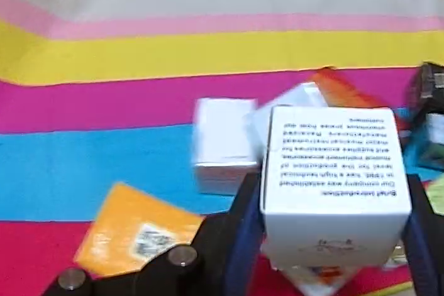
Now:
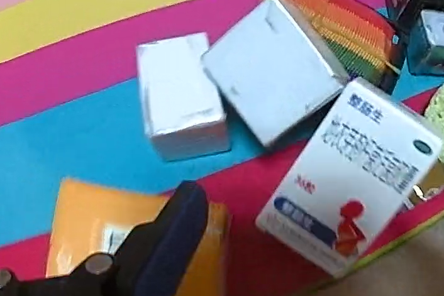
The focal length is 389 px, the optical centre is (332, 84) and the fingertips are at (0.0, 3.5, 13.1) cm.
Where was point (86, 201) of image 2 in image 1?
[132, 204]
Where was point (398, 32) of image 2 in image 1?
[409, 128]
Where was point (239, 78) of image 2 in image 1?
[274, 137]
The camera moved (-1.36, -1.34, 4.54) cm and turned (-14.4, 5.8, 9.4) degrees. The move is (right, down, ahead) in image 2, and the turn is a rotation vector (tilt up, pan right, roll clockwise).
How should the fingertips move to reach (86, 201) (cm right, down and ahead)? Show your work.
In image 1: (132, 204)
Lens distortion: large, but it mostly cancels out here
With the camera's turn undone = (132, 204) rotated by (14.4, -5.8, -9.4) degrees = (107, 140)
Parallax in y = 140 − 201 = -61 px
Pixels from centre = 140 − 84 = 56 px
Depth = (focal length × move down − pixels from centre × move ahead) ÷ parallax = (389 × (-1.34) − 56 × 4.54) ÷ (-61) = (-521.26 − 254.24) ÷ (-61) = -775.5 ÷ (-61) = 12.7 cm
Right of the camera ≈ -9.8 cm
Down from the camera ≈ 4.7 cm
Offset = (right, down, depth) − fingertips = (-9.8, 4.7, 12.7) − (0.0, 3.5, 13.1) = (-9.8, 1.2, -0.4) cm
Between the fingers? no
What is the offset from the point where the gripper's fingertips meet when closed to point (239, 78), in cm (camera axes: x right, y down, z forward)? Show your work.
In image 1: (274, 137)
Lens distortion: small
With the camera's turn undone = (274, 137) rotated by (14.4, -5.8, -9.4) degrees = (235, 51)
Parallax in y = 51 − 78 = -27 px
Pixels from centre = 51 − 84 = -33 px
Depth = (focal length × move down − pixels from centre × move ahead) ÷ parallax = (389 × (-1.34) − (-33) × 4.54) ÷ (-27) = (-521.26 − (-149.82)) ÷ (-27) = -371.44 ÷ (-27) = 13.8 cm
Right of the camera = (x − centre x) × depth ÷ focal length = (239 − 332) × 13.8 ÷ 389 = -3.3 cm
Down from the camera = (y − centre y) × depth ÷ focal length = (78 − 84) × 13.8 ÷ 389 = -0.2 cm
Offset = (right, down, depth) − fingertips = (-3.3, -0.2, 13.8) − (0.0, 3.5, 13.1) = (-3.3, -3.7, 0.7) cm
Between the fingers? no
